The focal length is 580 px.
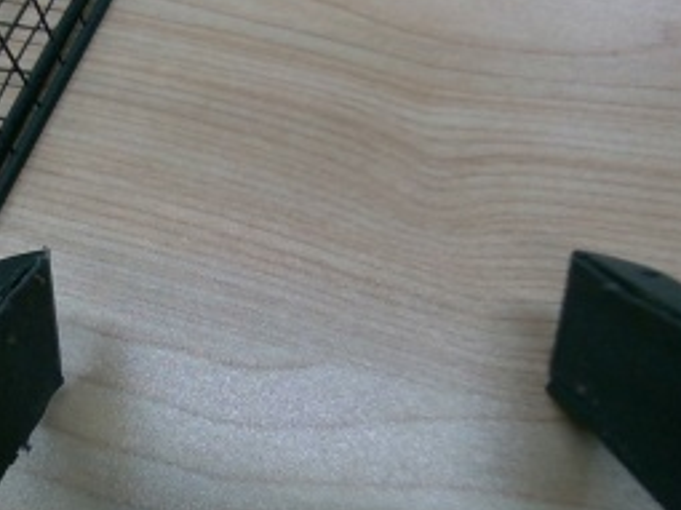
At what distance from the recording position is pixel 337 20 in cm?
13.8

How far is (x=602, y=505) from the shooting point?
0.10 metres

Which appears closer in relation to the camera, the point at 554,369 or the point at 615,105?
the point at 554,369

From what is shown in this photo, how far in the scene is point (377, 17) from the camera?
139mm

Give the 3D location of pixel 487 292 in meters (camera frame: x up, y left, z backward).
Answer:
(-0.007, -0.026, -0.110)

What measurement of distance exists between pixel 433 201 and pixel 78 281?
71 mm

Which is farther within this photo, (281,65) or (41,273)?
(281,65)

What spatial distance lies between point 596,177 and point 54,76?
118 millimetres

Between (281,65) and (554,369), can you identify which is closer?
(554,369)

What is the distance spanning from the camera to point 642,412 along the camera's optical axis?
0.247 ft

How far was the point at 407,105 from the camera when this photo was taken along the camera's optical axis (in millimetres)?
128

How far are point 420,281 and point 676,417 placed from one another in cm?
4.8

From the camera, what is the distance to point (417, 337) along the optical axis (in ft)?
0.35

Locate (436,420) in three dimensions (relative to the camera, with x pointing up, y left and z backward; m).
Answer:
(-0.027, -0.015, -0.100)

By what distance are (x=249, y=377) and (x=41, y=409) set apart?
3.5cm

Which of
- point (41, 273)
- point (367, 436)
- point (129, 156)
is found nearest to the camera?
point (41, 273)

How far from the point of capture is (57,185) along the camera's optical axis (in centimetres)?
11.4

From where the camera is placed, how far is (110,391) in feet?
0.32

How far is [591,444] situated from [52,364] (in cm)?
8.7

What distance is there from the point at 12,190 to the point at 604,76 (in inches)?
5.12

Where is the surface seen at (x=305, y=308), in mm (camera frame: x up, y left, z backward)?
(-10, 7, -107)

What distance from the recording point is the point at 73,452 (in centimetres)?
9.2

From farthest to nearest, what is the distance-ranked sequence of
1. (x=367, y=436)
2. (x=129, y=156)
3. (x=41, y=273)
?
(x=129, y=156) → (x=367, y=436) → (x=41, y=273)
